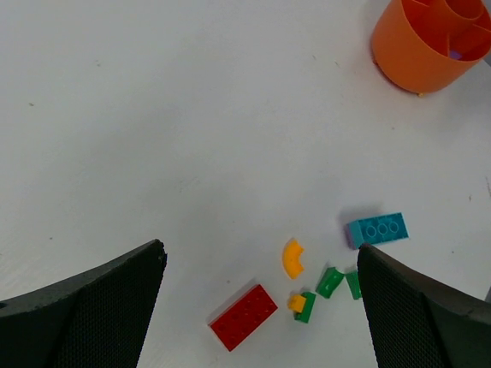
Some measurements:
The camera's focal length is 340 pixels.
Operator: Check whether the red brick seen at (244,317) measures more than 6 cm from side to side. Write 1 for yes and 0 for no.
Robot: 0
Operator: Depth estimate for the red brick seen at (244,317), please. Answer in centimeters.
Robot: The camera is 32.8 cm from the red brick seen at (244,317).
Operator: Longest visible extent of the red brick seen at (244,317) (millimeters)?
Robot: I'd put the red brick seen at (244,317) at 63 mm.
